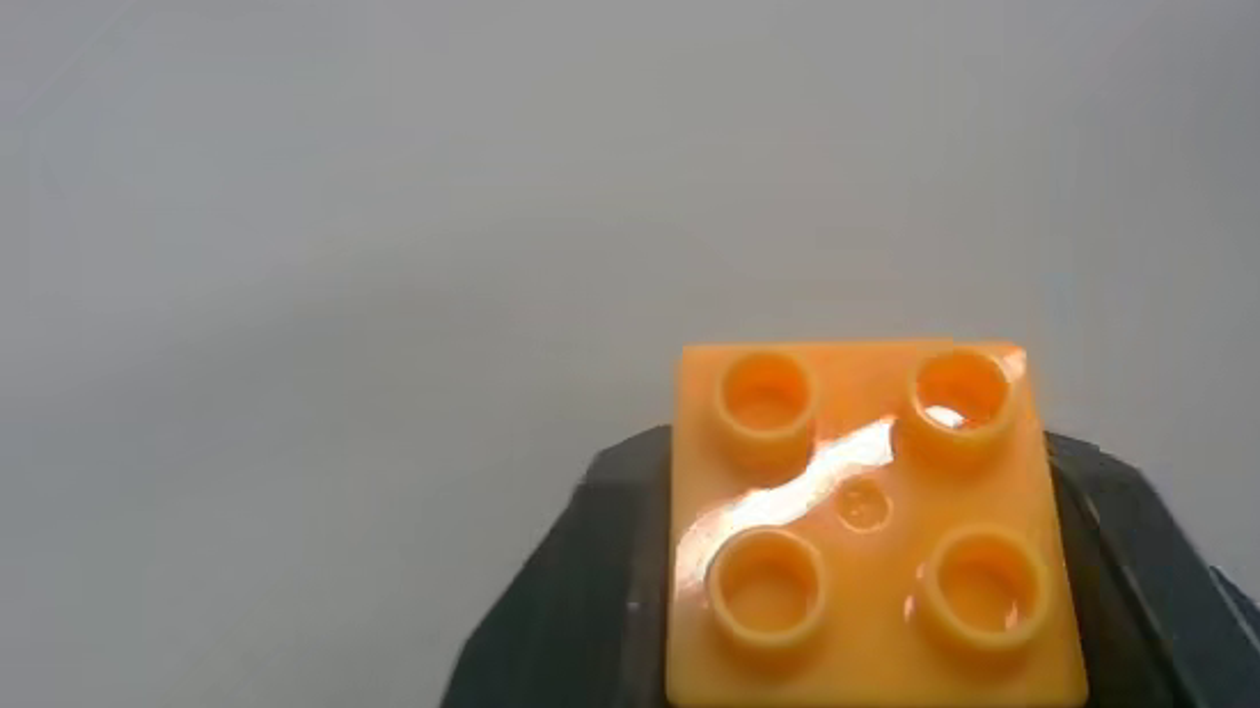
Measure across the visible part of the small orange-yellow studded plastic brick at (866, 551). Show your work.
True size ≈ 3.2 cm
Edges: (673, 557), (1062, 545)
Apparent size = √((1062 − 673)² + (557 − 545)²) = 389 px
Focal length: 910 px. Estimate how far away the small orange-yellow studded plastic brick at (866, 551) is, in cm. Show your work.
Depth = focal length × true size / apparent size = 910 × 3.2 / 389 = 7.5 cm
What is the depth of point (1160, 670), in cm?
6.0
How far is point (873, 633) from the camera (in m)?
0.071
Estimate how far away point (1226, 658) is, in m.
0.060
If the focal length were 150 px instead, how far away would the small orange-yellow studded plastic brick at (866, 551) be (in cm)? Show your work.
Depth = focal length × true size / apparent size = 150 × 3.2 / 389 = 1.2 cm
